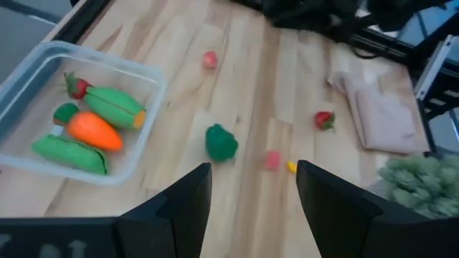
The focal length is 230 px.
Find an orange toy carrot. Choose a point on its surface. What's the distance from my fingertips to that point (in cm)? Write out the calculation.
Where the fingertips would meet: pixel (253, 172), depth ≈ 11.0 cm
Orange toy carrot: pixel (88, 127), depth ≈ 29.6 cm
Ahead = object depth − fingertip depth = 29.6 − 11.0 = 18.6 cm
Right of the fingertips ≈ -19.3 cm
Down from the fingertips ≈ -2.4 cm
Straight-line distance = √(ahead² + right² + down²) = √(18.6² + (-19.3)² + (-2.4)²) = 26.9 cm
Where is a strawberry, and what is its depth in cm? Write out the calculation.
Position in the image: (77, 84)
Opposite edges: (65, 79), (84, 94)
Size in pixels = √((84 − 65)² + (94 − 79)²) = 24 px
Physical size ≈ 3.5 cm
Distance = focal length × physical size ÷ size in pixels = 230 × 3.5 ÷ 24 = 33.5 cm
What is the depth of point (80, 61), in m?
0.379
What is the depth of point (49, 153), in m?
0.283
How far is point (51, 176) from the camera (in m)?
0.293
